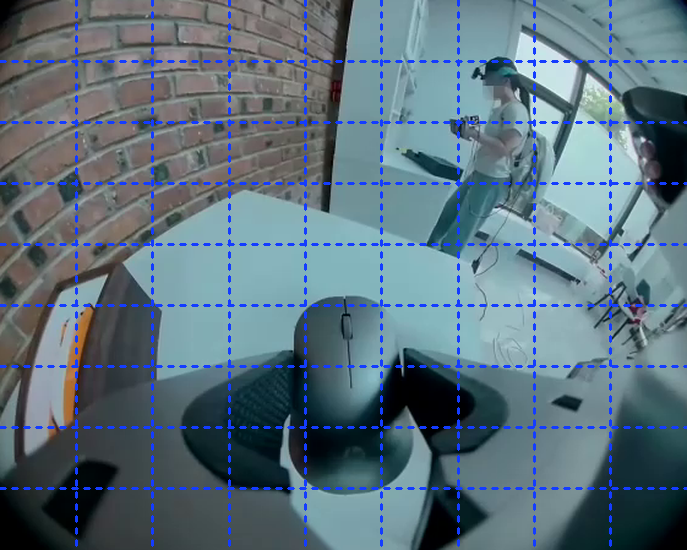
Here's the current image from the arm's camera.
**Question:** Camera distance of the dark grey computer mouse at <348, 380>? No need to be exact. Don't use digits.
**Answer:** Three inches

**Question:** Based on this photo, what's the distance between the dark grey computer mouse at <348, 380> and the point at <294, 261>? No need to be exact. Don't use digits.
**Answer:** Nine inches

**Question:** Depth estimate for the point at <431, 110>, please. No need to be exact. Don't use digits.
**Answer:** Fifty inches

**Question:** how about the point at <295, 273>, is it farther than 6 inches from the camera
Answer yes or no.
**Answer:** Yes

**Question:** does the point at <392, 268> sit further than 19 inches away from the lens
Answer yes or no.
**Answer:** No

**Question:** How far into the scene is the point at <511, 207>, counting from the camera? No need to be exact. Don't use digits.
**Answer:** Seventy-one inches

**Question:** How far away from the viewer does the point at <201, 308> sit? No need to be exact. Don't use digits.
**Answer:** Eight inches

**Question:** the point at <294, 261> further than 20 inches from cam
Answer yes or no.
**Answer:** No

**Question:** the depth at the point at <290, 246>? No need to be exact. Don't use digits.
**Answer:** Twelve inches

